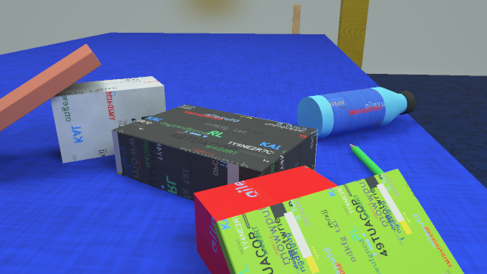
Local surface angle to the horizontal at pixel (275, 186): 0 deg
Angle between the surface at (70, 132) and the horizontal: 90 deg
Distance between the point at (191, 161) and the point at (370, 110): 238 mm
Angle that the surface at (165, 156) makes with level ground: 90 deg
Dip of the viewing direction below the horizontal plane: 21 deg
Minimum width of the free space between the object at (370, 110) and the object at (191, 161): 68 mm
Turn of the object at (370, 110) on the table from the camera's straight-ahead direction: 64 deg
